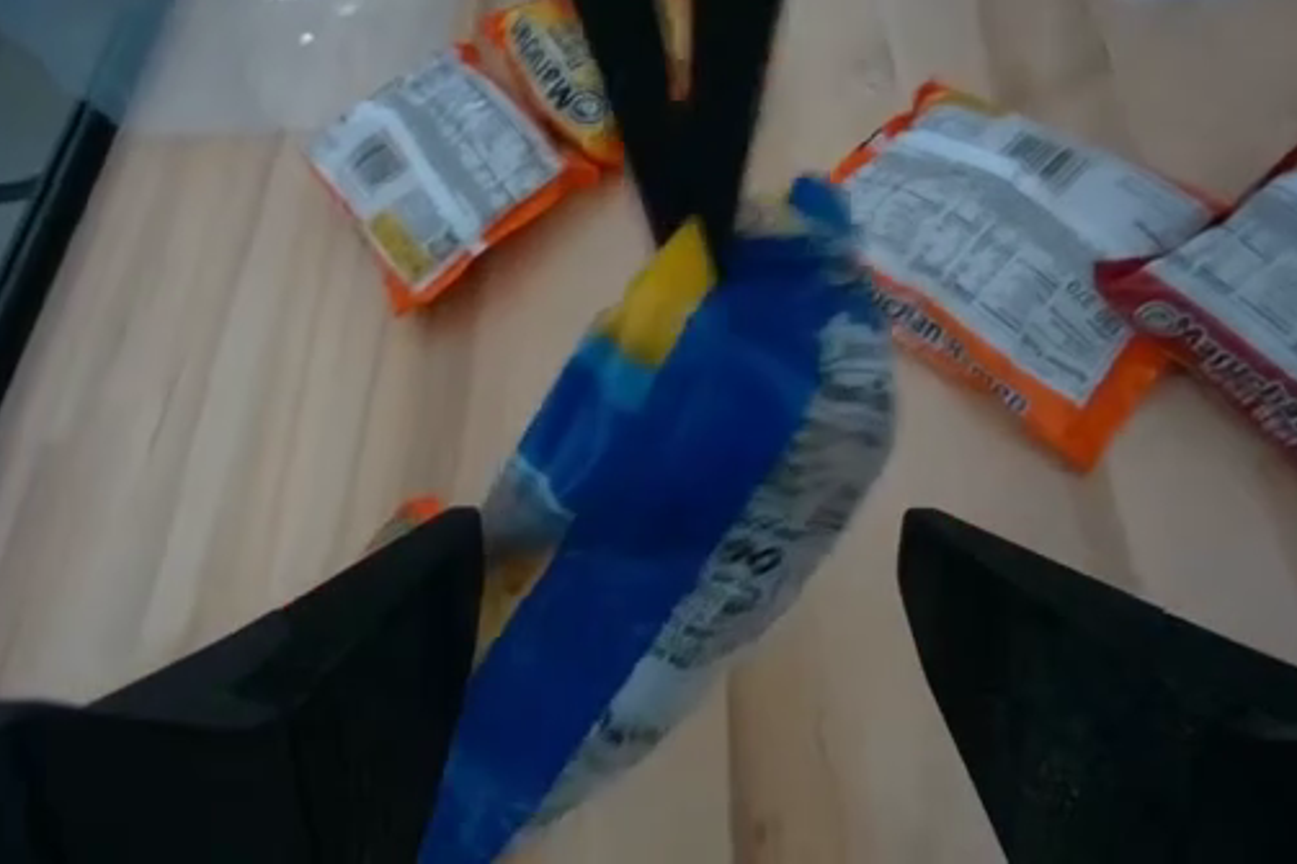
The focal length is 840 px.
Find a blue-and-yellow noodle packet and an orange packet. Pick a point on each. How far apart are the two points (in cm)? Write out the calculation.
Blue-and-yellow noodle packet: at (694, 465), depth ≈ 9.8 cm
Orange packet: at (994, 205), depth ≈ 31.5 cm
Offset in the image plane ≈ 15.5 cm
Depth offset = 31.5 - 9.8 = 21.7 cm
Distance = √(offset in the image plane² + depth offset²) = √(15.5² + 21.7²) = 26.7 cm
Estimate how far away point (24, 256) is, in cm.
47.1
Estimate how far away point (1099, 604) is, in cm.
7.6
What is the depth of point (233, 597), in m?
0.355
